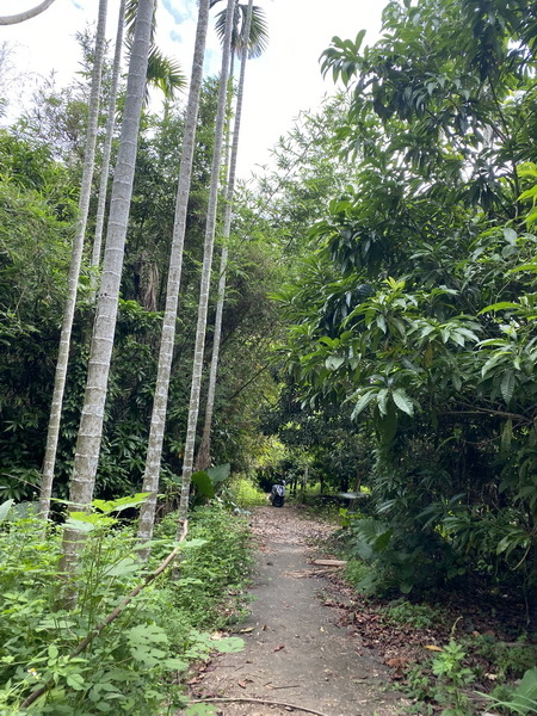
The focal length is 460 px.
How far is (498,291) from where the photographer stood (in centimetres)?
343

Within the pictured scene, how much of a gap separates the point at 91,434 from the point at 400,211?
10.2 feet

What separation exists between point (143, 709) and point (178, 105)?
9263 millimetres

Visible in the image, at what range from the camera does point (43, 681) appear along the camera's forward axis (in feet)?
5.25

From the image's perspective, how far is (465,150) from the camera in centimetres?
381

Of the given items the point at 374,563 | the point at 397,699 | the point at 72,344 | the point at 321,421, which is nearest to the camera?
the point at 397,699

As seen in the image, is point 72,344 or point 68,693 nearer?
point 68,693

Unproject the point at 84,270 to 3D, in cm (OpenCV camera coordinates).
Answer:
(-254, -121, 634)

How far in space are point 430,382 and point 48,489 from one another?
4.14 metres

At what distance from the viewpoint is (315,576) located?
19.2 feet

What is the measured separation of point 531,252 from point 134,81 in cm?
269

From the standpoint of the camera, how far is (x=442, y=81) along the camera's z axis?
338cm

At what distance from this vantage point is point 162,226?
8.53m

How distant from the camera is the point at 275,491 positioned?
44.9 feet

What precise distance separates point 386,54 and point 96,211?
6.22 meters

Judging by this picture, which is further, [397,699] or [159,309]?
[159,309]

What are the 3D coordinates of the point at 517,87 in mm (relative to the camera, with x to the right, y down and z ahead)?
(2078, -2258, 3844)

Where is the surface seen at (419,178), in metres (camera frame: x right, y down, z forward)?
(1.29, -1.54, 3.94)

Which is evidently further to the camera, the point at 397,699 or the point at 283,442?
the point at 283,442

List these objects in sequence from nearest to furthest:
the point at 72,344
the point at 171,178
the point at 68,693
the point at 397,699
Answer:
the point at 68,693 → the point at 397,699 → the point at 72,344 → the point at 171,178

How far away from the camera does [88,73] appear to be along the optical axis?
792 centimetres

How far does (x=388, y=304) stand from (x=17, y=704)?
8.34 feet

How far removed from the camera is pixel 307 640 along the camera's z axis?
12.3ft
